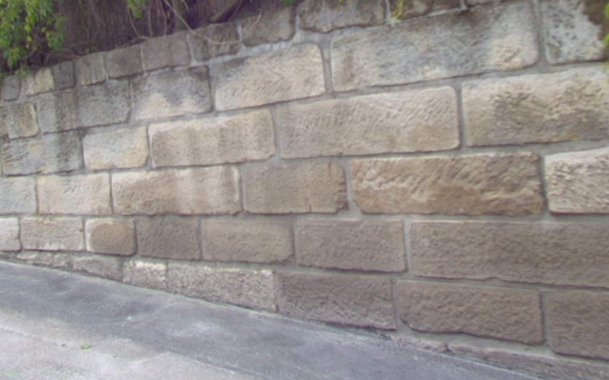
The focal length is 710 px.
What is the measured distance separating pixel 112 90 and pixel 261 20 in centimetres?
150

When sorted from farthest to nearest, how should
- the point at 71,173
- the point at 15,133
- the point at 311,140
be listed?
the point at 15,133 → the point at 71,173 → the point at 311,140

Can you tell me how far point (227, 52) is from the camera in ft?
14.6

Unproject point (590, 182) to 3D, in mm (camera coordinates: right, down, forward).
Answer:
(1226, -38, 3236)

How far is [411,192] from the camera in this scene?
149 inches

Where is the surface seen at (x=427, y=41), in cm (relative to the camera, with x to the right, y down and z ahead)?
(61, -73, 360)

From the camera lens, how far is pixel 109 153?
5168mm

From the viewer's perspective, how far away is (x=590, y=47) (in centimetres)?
319

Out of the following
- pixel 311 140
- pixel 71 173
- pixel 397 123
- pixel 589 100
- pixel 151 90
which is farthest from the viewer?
pixel 71 173

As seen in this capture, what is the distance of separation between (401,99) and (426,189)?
0.47 meters

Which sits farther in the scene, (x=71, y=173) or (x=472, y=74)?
(x=71, y=173)

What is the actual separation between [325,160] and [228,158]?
29.0 inches

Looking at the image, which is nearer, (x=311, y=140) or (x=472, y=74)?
(x=472, y=74)

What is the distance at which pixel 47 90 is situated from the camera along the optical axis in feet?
18.2

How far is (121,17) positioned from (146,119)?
41.8 inches

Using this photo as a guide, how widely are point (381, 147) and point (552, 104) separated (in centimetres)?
90

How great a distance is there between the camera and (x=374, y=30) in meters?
3.75

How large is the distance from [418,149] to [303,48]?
901 mm

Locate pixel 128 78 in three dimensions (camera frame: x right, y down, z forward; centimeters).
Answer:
(-127, -78, 499)

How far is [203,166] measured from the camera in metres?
4.64

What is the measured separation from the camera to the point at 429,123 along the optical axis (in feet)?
12.0

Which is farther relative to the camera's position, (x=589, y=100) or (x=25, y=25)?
(x=25, y=25)

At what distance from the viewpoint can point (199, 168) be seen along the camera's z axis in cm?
465
